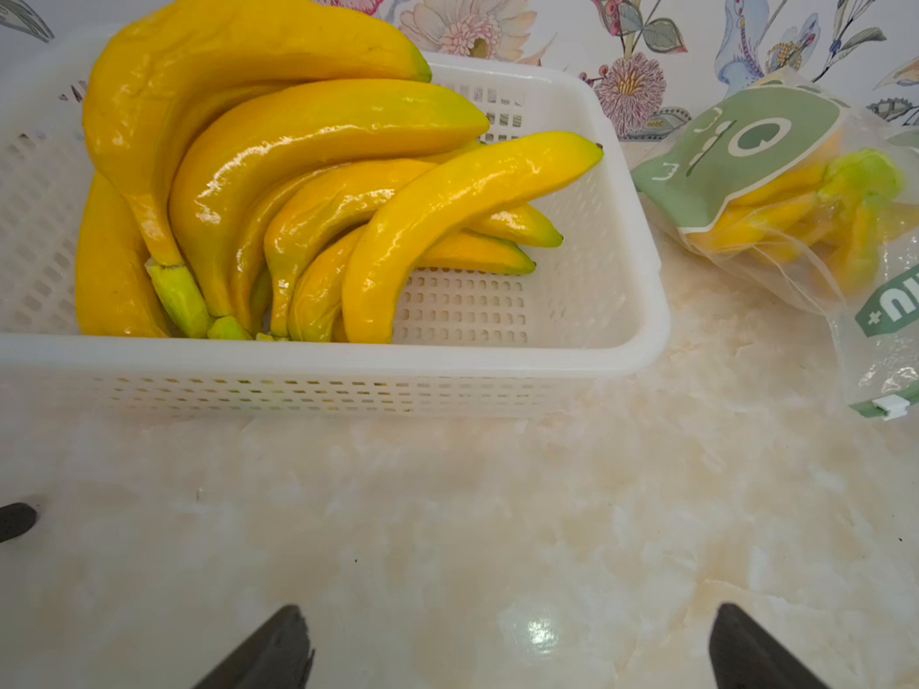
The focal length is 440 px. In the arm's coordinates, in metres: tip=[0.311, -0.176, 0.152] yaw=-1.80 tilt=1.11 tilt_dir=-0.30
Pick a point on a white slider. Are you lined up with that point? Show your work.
White slider: at (890, 406)
Going straight down, the gripper lands at: (472, 685)
Error right in the picture ~ 0.238 m
Error up in the picture ~ 0.126 m
Picture right, in the arm's axes = (cos(yaw), sin(yaw)) = (cos(-1.80), sin(-1.80)) = (-0.227, -0.974)
Picture up, in the arm's axes = (-sin(yaw), cos(yaw)) = (0.974, -0.227)
Move = error right * picture right + error up * picture up = 0.238 * (-0.227, -0.974) + 0.126 * (0.974, -0.227) = (0.069, -0.260) m
Goal = tip + move = (0.311, -0.176) + (0.069, -0.260) = (0.380, -0.436) m
Distance to move = sqrt(0.069**2 + (-0.260)**2) = 0.269 m
Lined up (within 0.02 m)? 0.269 >= 0.02, so no
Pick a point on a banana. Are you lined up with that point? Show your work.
Banana: at (765, 204)
Going straight down, the gripper lands at: (472, 685)
Error right in the picture ~ 0.185 m
Error up in the picture ~ 0.256 m
Picture right, in the arm's axes = (cos(yaw), sin(yaw)) = (cos(-1.80), sin(-1.80)) = (-0.227, -0.974)
Picture up, in the arm's axes = (-sin(yaw), cos(yaw)) = (0.974, -0.227)
Move = error right * picture right + error up * picture up = 0.185 * (-0.227, -0.974) + 0.256 * (0.974, -0.227) = (0.207, -0.238) m
Goal = tip + move = (0.311, -0.176) + (0.207, -0.238) = (0.518, -0.414) m
Distance to move = sqrt(0.207**2 + (-0.238)**2) = 0.315 m
Lined up (within 0.02 m)? 0.315 >= 0.02, so no
